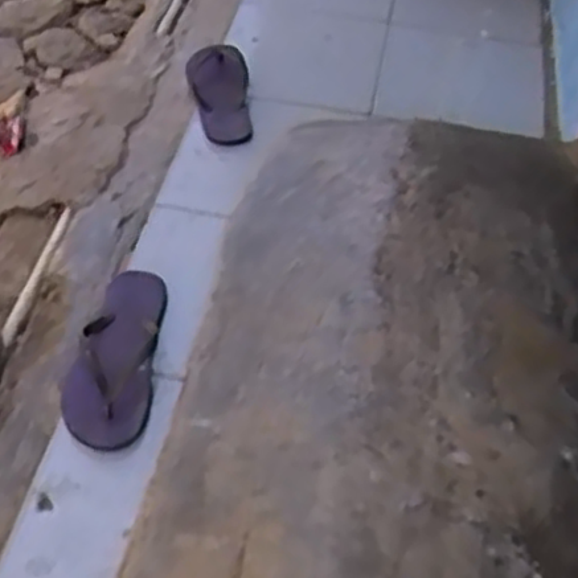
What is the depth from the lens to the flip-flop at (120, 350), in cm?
112.5
